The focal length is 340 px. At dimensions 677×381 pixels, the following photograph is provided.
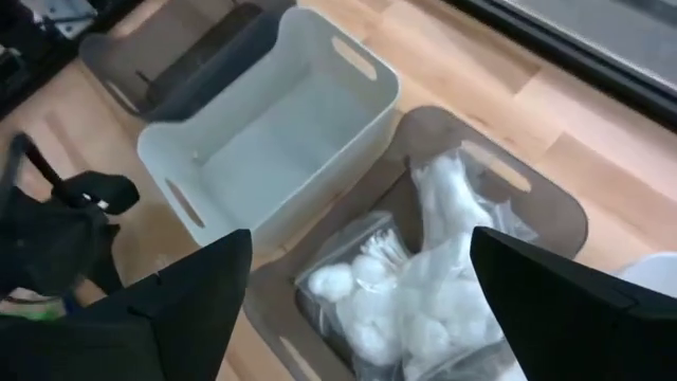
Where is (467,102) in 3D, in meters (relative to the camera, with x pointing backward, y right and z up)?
(-0.335, 0.127, 0.085)

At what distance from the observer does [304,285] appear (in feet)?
0.91

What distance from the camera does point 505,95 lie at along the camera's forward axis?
12.97 inches

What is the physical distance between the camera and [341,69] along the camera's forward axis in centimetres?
33.3

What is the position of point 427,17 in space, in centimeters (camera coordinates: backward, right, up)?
(-37.5, 10.0, 18.8)

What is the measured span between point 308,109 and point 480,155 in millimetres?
182

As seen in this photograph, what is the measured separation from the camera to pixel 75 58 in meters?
0.45

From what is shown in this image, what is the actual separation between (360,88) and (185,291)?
288 mm

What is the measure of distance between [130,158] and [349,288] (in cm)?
28.9

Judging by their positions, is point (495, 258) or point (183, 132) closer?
point (495, 258)

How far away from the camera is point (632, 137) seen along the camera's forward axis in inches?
11.66

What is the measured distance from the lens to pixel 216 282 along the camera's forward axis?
8.1cm

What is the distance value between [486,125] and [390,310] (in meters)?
0.19

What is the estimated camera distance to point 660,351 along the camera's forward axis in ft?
0.17

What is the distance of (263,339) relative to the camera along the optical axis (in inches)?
11.61

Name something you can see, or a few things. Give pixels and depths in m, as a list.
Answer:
- smoky tray (550, 201): 0.218 m

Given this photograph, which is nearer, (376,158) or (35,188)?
(376,158)

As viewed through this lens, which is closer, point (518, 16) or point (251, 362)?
point (251, 362)
